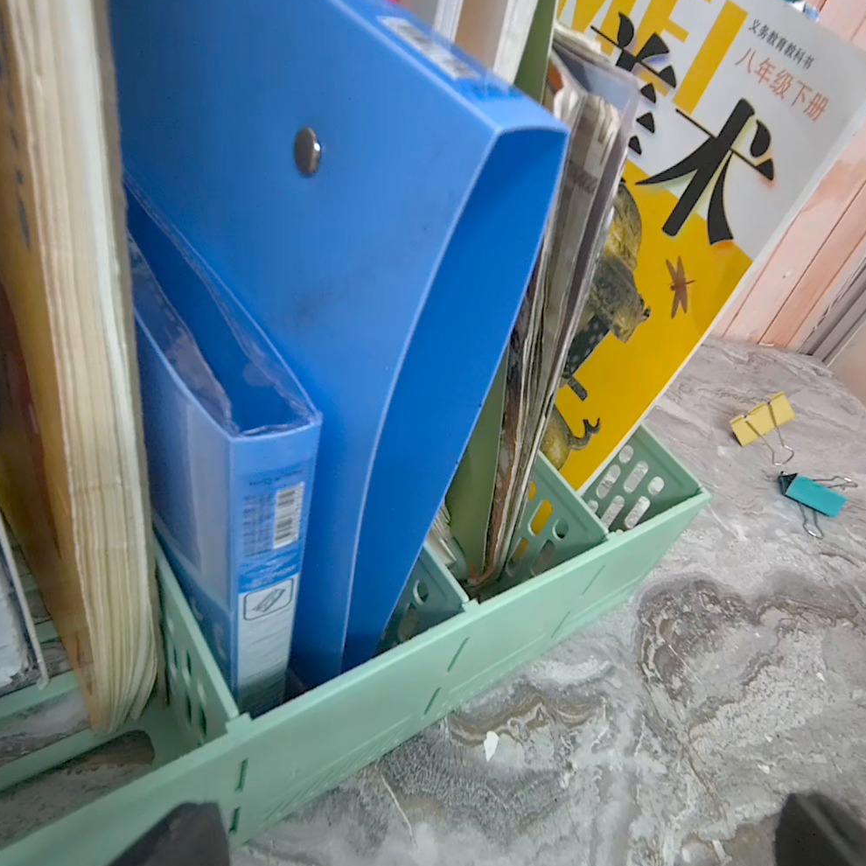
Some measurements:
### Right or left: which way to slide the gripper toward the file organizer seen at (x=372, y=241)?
left

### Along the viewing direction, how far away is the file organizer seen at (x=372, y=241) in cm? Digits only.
10.9

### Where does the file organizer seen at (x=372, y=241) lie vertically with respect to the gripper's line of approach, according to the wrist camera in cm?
7.7 up

